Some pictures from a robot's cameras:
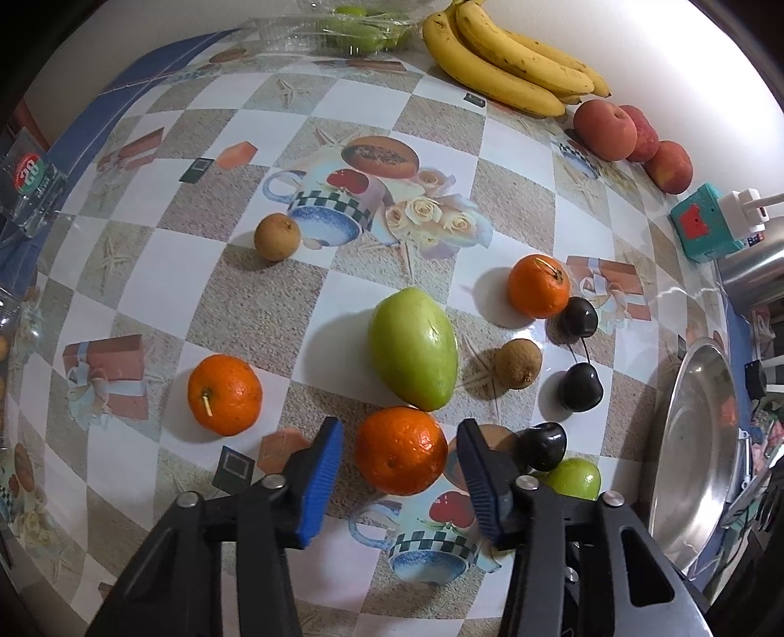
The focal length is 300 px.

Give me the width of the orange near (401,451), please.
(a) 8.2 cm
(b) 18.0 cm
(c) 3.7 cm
(c) 3.7 cm
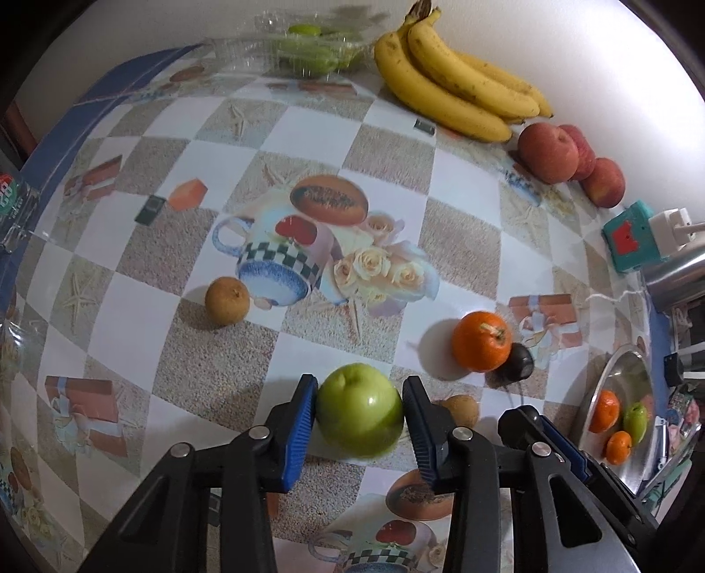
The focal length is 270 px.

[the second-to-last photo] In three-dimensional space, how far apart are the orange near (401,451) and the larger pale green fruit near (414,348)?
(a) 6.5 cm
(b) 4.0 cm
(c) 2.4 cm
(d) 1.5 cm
(b) 4.0 cm
